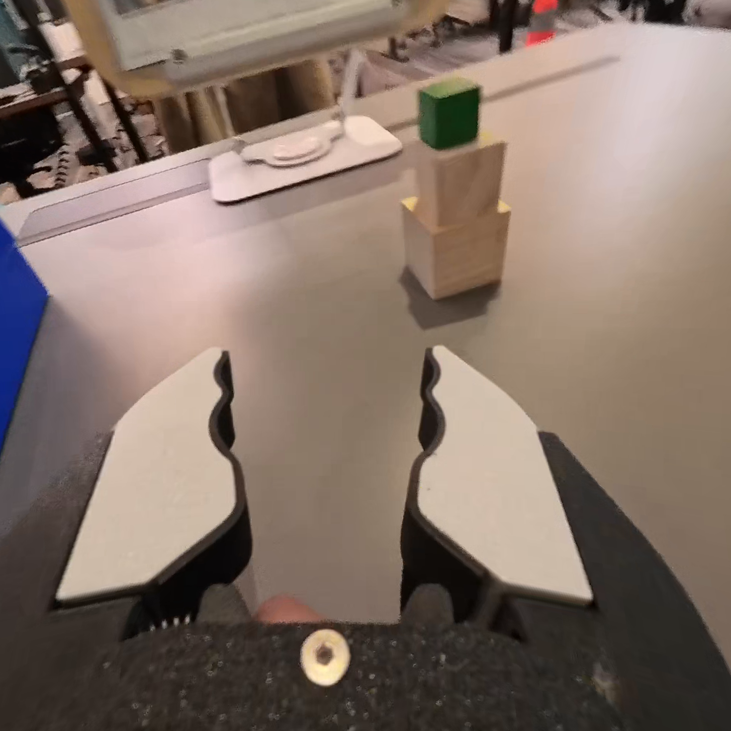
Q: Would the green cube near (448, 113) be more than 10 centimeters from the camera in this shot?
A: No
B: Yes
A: B
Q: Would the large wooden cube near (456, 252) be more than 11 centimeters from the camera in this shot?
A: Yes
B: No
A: A
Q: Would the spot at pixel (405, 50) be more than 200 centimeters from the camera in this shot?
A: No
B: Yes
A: B
